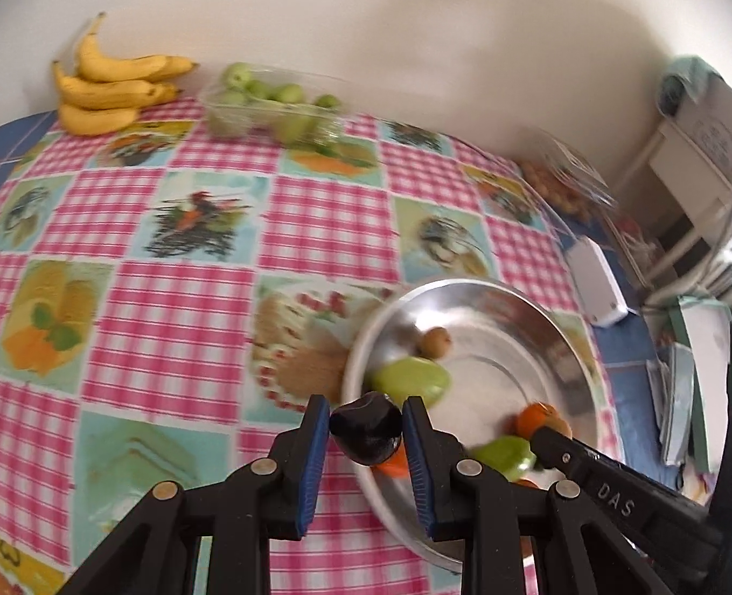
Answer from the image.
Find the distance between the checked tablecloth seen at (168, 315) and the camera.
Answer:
21.5 cm.
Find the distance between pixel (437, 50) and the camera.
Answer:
37.9 cm.
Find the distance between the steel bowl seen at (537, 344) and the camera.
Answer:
28.3 cm.
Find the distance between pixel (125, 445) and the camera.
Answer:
15.6 cm.
